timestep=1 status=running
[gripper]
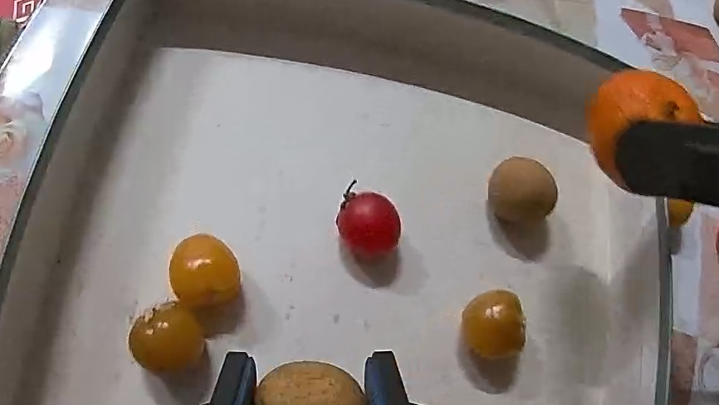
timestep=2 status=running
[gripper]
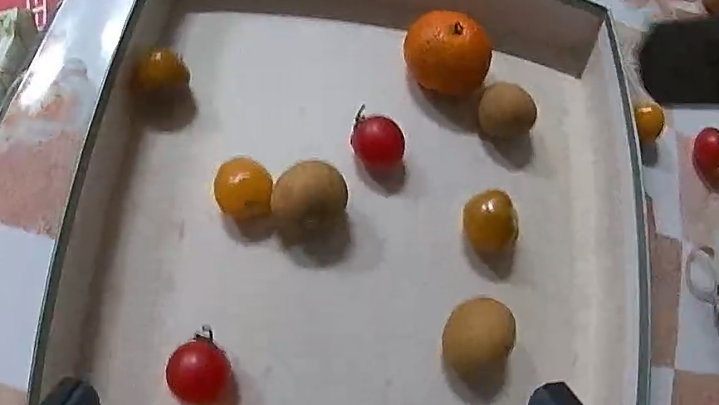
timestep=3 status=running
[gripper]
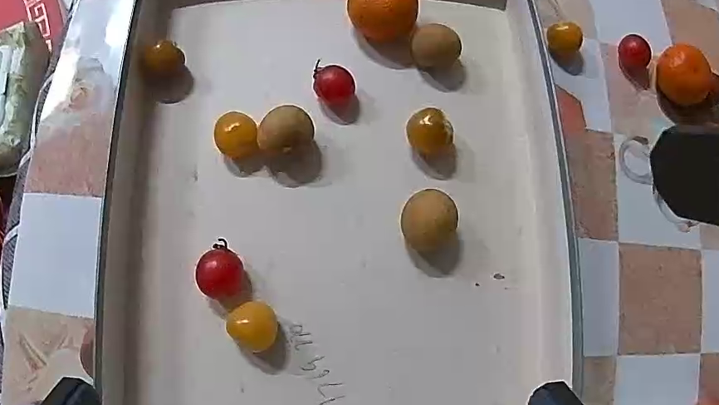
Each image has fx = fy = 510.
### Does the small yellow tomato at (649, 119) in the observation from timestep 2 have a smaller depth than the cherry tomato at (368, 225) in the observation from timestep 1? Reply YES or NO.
NO

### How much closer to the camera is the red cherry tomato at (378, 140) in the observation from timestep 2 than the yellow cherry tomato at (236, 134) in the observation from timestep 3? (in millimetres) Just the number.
48

